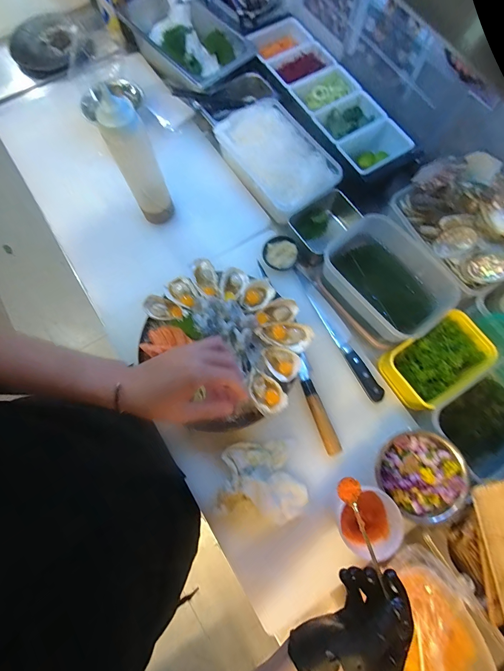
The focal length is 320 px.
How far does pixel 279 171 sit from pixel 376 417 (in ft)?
1.713

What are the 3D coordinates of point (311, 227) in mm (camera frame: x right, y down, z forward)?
(130, -235, 688)

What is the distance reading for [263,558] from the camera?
21.42 inches

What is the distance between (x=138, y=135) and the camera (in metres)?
0.516

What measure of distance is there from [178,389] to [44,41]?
108.3 centimetres

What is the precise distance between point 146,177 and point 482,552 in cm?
81.9

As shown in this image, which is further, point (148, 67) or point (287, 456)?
point (148, 67)

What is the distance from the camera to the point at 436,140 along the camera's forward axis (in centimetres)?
62.8

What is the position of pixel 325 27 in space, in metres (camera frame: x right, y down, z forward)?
(0.167, -0.704, 0.725)

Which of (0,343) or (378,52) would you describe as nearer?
(0,343)

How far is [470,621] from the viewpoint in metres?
0.425

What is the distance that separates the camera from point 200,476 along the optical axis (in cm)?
53.7

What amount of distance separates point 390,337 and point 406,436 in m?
0.183

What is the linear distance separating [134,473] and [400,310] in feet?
1.809

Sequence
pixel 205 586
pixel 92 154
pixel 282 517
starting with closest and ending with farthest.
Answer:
pixel 282 517 < pixel 92 154 < pixel 205 586

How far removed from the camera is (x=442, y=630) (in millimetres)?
426

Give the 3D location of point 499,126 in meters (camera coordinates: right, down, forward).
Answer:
(0.428, -0.361, 0.549)

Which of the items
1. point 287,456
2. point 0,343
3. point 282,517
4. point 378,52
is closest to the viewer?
point 0,343

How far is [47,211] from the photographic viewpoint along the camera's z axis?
2.704 ft

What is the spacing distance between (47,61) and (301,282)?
90.9cm

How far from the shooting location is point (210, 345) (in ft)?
1.361

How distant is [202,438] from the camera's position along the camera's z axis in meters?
0.552

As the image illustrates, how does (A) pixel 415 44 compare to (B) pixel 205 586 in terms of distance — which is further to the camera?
(B) pixel 205 586
